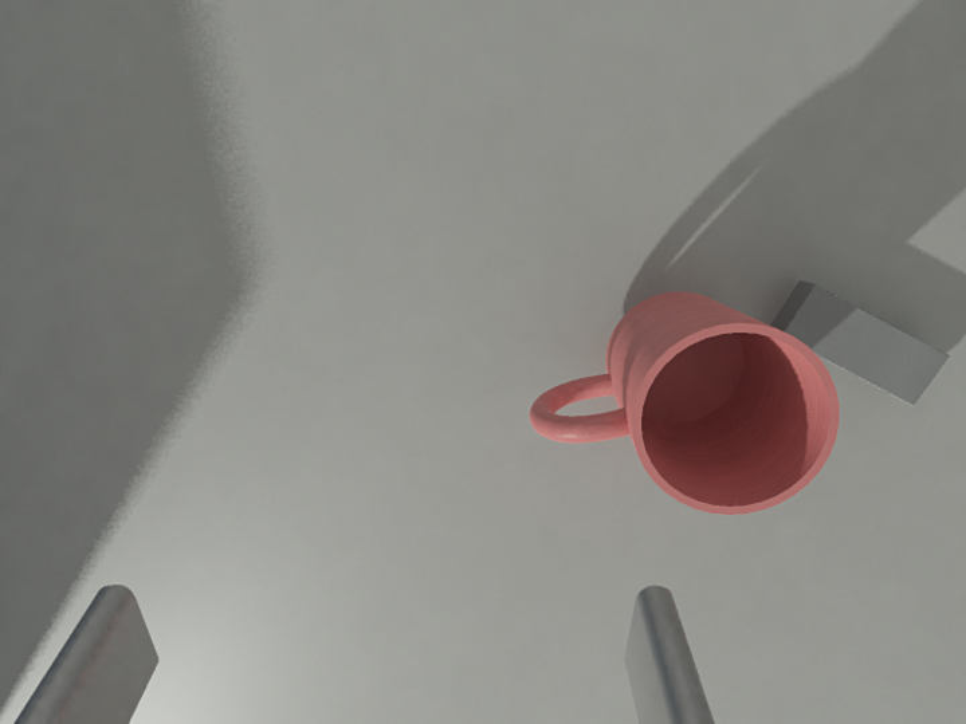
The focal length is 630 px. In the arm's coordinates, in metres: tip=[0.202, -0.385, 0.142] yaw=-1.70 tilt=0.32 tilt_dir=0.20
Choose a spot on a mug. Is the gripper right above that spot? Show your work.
Mug: pixel (706, 404)
Going straight down, the gripper lands at: (487, 373)
Error right in the image ≈ 0.106 m
Error up in the image ≈ -0.010 m
Image right, in the arm's axes = (cos(yaw), sin(yaw)) = (cos(-1.70), sin(-1.70)) = (-0.129, -0.992)
Image up, in the arm's axes = (-sin(yaw), cos(yaw)) = (0.992, -0.129)
Move = error right × image right + error up × image up = 0.106 × (-0.129, -0.992) + (-0.010) × (0.992, -0.129) = (-0.024, -0.104) m
New position = tip + move = (0.202, -0.385) + (-0.024, -0.104) = (0.178, -0.489) m
Distance to move = √((-0.024)² + (-0.104)²) = 0.107 m
Lined up (within 0.02 m)? 0.107 ≥ 0.02, so no
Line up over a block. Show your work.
Block: pixel (859, 342)
Going straight down, the gripper lands at: (487, 373)
Error right in the image ≈ 0.165 m
Error up in the image ≈ 0.024 m
Image right, in the arm's axes = (cos(yaw), sin(yaw)) = (cos(-1.70), sin(-1.70)) = (-0.129, -0.992)
Image up, in the arm's axes = (-sin(yaw), cos(yaw)) = (0.992, -0.129)
Move = error right × image right + error up × image up = 0.165 × (-0.129, -0.992) + 0.024 × (0.992, -0.129) = (0.003, -0.167) m
New position = tip + move = (0.202, -0.385) + (0.003, -0.167) = (0.205, -0.552) m
Distance to move = √(0.003² + (-0.167)²) = 0.167 m
Already lined up (within 0.02 m)? 0.167 ≥ 0.02, so no
